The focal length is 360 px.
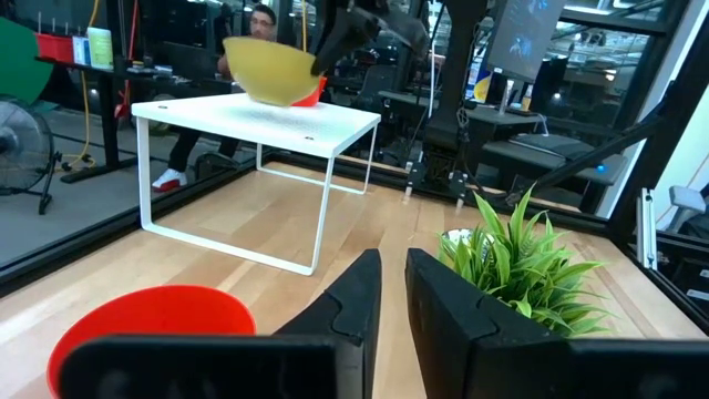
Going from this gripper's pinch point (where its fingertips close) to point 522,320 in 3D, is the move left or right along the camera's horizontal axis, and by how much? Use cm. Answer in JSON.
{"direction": "right", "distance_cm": 1.9}

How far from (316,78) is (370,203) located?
0.29 metres

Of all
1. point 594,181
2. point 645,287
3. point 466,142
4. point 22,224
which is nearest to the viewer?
point 645,287

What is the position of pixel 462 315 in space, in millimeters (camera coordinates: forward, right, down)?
(65, 19, 20)

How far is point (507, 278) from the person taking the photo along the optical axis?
9.51 inches

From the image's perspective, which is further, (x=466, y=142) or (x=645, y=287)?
(x=466, y=142)

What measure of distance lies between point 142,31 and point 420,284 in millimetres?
3756

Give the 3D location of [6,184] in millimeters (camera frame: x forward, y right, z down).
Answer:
(2170, -2152, -114)

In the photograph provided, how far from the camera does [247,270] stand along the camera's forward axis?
41.1cm

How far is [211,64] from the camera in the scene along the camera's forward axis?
8.068ft

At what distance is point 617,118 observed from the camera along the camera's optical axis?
122.58 inches

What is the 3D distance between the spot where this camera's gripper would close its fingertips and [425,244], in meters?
0.45

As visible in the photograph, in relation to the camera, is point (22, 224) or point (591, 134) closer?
point (22, 224)

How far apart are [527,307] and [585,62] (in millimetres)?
3514

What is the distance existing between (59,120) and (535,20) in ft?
14.61

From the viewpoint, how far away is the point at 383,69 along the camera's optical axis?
306.2cm

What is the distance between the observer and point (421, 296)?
8.5cm

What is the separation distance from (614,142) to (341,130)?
52.8 cm

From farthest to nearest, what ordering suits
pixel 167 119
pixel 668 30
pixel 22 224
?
pixel 668 30, pixel 22 224, pixel 167 119

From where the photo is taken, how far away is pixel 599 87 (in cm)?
306.1

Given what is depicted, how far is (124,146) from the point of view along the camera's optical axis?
11.183 feet

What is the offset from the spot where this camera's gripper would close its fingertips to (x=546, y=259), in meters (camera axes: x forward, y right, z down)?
(0.127, 0.115, 0.019)

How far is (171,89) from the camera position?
220.3 centimetres

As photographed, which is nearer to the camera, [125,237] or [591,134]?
[125,237]

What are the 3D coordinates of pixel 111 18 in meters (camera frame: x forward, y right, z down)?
(2.707, -1.884, -1.412)

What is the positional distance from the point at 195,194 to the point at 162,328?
1.057 ft

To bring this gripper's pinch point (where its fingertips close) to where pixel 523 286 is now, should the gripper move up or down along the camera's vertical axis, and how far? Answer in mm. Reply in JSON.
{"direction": "down", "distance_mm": 36}
